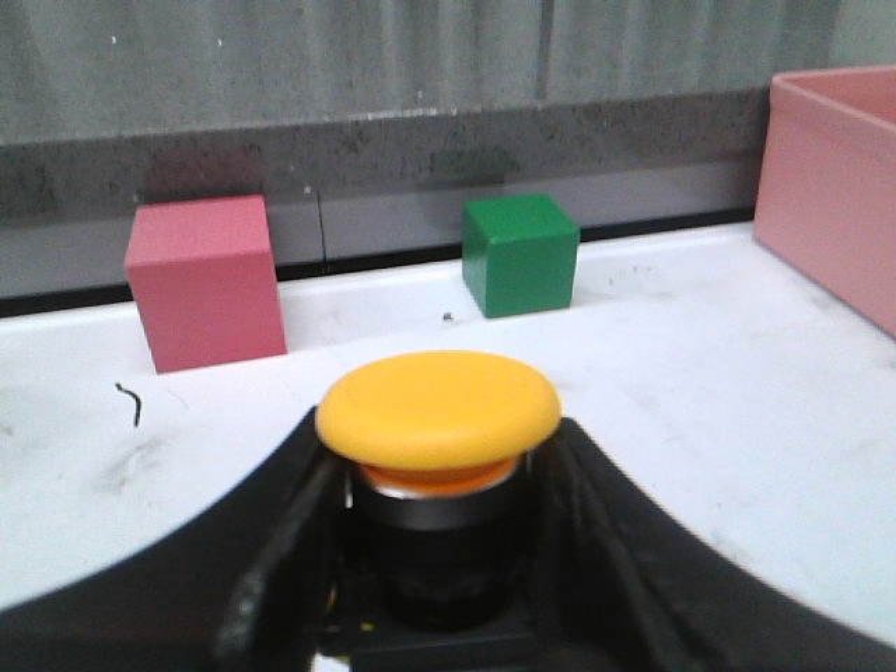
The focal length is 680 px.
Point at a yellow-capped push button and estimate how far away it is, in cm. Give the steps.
Pixel: (445, 409)
Endpoints: (318, 411), (559, 411)
Span in the image = 559 - 318 = 241 px
True span: about 3.8 cm
Depth = focal length * true span / span in the image = 680 * 3.8 / 241 = 10.7 cm
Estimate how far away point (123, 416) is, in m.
0.297
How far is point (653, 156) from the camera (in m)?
0.410
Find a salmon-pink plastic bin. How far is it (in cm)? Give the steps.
Pixel: (826, 206)
Endpoints: (825, 70), (825, 286)
Span in the image = 286 - 70 = 216 px
True span: about 12.7 cm
Depth = focal length * true span / span in the image = 680 * 12.7 / 216 = 40.0 cm
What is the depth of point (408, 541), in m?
0.100
